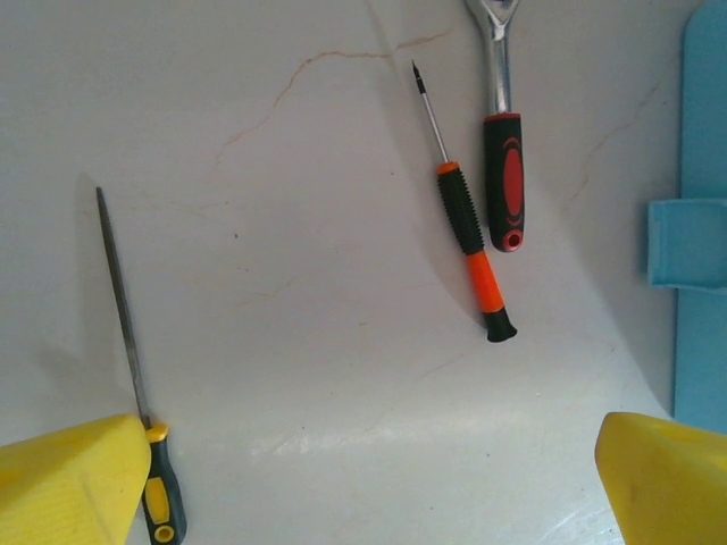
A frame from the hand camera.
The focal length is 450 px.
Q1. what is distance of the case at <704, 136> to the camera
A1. Approx. 0.228 meters

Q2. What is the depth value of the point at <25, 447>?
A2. Approx. 0.077 meters

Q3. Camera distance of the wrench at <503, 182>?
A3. Approx. 0.214 meters

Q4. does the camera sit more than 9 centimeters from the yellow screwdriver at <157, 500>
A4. Yep

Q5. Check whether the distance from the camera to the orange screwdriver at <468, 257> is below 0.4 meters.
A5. Yep

